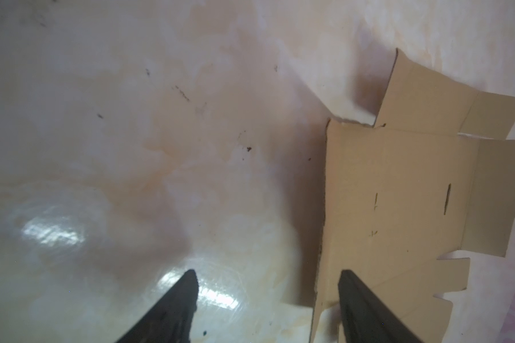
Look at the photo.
Is the cardboard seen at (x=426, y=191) left or right of the gripper, and by how much? No need to be exact. Tell me briefly. Answer: Looks like 18 cm right.
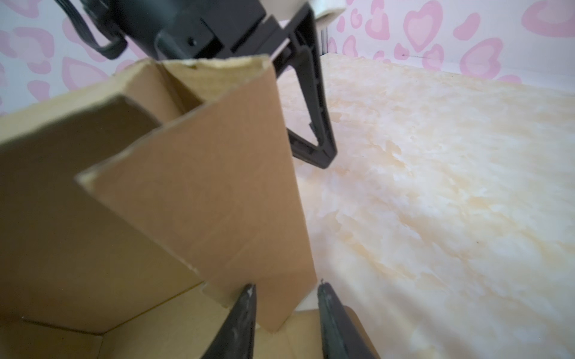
Is the cardboard seen at (x=94, y=281) left or right of the gripper, and by how much? No need to be exact. Tell me briefly. Answer: Looks like 12 cm left.
